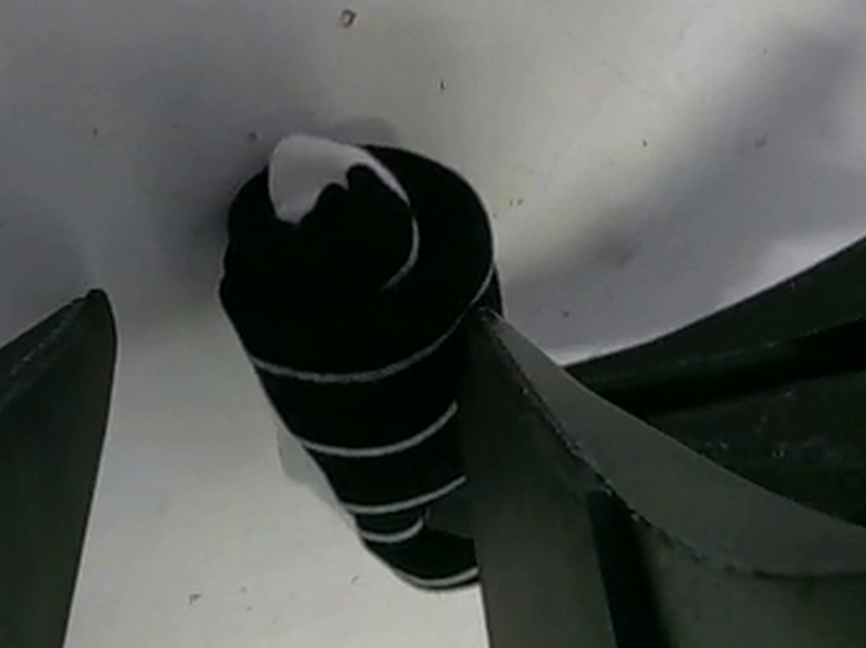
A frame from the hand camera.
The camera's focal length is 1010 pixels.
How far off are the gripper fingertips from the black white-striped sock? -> 1.4 cm.
